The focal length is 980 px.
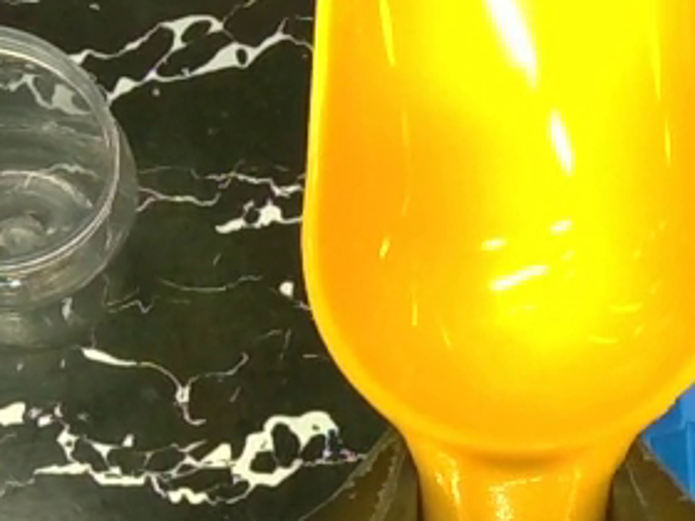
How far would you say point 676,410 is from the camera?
0.376 metres

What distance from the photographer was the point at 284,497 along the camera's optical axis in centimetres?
38.5

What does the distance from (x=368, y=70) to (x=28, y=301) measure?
18.2cm

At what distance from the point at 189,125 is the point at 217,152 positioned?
0.048ft

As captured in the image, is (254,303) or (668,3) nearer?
(668,3)

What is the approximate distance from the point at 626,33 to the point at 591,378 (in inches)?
2.14

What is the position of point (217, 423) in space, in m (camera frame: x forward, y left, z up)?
(0.385, 0.049, -0.063)

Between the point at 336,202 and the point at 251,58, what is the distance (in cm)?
29.4

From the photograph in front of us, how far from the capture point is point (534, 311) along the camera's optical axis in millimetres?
133

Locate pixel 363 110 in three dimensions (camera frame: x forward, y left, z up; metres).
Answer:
(0.142, -0.003, 0.021)

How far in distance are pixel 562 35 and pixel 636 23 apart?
0.037 ft

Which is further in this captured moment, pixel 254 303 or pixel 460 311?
pixel 254 303

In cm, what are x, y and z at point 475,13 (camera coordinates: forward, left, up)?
(14.9, -2.0, 3.8)

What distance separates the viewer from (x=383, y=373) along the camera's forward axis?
0.408ft

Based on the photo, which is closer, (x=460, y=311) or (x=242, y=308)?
(x=460, y=311)

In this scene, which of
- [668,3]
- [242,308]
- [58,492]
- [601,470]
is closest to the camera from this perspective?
[601,470]

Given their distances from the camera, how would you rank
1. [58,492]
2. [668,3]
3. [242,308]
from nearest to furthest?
1. [668,3]
2. [58,492]
3. [242,308]

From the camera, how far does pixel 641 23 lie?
0.465 ft

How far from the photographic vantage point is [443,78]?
0.147 meters

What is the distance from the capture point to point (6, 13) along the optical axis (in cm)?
39.8

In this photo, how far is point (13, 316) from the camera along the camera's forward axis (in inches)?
13.48

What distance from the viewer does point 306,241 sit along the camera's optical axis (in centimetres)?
13.2

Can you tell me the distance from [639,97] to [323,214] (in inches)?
1.93
